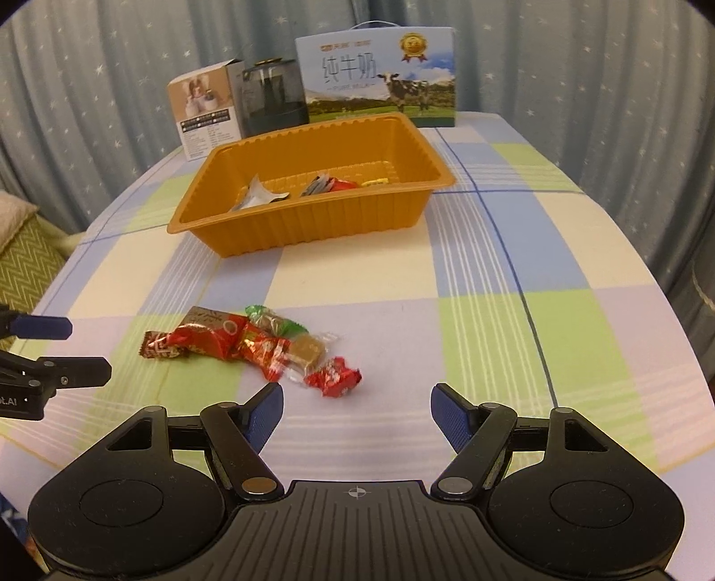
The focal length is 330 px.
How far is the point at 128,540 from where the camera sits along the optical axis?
0.04 metres

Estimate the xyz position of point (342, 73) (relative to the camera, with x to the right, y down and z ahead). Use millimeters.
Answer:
(-25, -411, 481)

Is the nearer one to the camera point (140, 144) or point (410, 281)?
point (410, 281)

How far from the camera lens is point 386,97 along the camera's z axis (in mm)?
512

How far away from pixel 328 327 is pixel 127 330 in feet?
0.69

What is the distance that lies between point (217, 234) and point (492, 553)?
321mm

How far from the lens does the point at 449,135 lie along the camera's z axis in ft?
1.68

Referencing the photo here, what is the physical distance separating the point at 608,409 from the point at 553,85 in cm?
80.3

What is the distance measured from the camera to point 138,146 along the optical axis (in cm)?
76.8

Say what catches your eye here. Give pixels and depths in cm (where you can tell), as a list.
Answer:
- orange tray (313, 226): 30.9 cm
- green cushion (23, 264)
- small red candy (333, 378): 20.2 cm

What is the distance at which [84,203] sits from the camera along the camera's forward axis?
882 mm

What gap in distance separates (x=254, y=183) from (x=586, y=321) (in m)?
0.38

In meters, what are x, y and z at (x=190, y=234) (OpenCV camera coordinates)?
(-0.211, -0.095, 0.380)

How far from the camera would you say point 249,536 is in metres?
0.04

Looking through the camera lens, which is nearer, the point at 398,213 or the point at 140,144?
the point at 398,213

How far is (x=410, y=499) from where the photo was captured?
0.05 metres

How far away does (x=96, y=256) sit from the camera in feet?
1.28

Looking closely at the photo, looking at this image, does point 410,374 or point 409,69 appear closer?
point 410,374
